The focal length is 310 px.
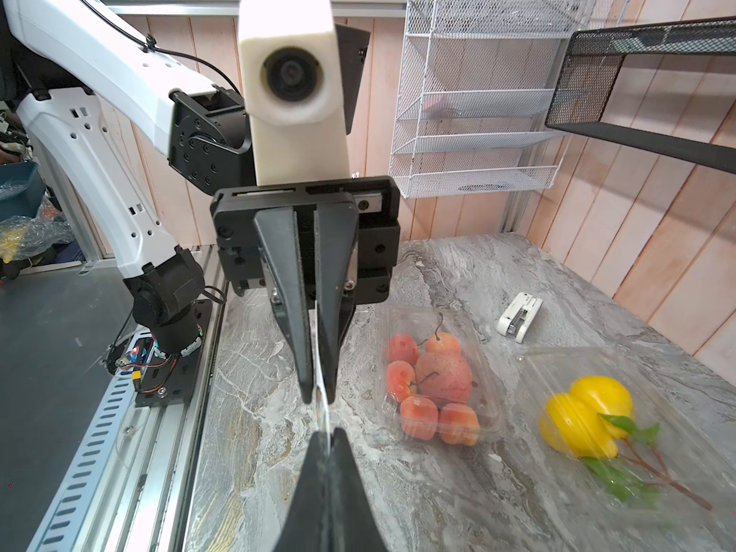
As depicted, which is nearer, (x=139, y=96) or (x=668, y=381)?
(x=139, y=96)

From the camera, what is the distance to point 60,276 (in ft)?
1.877

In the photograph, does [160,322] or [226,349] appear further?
[226,349]

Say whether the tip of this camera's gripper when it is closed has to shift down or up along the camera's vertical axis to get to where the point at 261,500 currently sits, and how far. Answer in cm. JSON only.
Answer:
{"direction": "down", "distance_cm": 16.6}

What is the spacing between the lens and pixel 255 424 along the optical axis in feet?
1.226

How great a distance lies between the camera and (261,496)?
312mm

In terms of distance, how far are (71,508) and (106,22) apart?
1.420ft

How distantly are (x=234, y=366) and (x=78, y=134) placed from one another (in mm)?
323

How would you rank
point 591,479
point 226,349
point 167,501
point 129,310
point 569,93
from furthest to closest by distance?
point 569,93, point 129,310, point 226,349, point 591,479, point 167,501

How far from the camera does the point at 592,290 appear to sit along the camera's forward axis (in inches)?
25.81

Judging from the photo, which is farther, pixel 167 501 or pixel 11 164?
pixel 11 164

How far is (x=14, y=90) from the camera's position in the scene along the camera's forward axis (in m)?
0.256

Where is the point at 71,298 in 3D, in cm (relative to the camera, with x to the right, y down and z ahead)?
(-56.5, 4.1, 52.2)

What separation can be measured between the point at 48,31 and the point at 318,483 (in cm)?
38.7

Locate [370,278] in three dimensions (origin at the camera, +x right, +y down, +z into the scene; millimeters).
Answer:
(0, 1, 162)

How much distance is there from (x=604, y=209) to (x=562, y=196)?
0.100 m

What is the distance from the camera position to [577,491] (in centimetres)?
35.4

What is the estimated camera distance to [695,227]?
1.782ft

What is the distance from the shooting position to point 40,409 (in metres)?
0.354

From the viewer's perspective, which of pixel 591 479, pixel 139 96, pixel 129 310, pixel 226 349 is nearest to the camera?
pixel 139 96

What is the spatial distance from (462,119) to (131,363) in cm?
68.1

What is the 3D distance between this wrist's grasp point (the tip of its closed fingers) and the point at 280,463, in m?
0.299

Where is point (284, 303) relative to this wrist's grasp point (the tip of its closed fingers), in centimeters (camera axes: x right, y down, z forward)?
(-2.3, -3.9, 2.6)

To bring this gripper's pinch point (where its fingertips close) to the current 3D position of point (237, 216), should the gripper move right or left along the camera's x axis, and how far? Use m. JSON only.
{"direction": "left", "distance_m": 0.054}

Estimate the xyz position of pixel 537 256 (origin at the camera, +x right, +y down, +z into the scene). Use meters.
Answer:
(0.378, -0.042, 0.753)

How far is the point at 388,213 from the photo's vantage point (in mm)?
165

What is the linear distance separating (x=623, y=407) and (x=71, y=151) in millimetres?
644
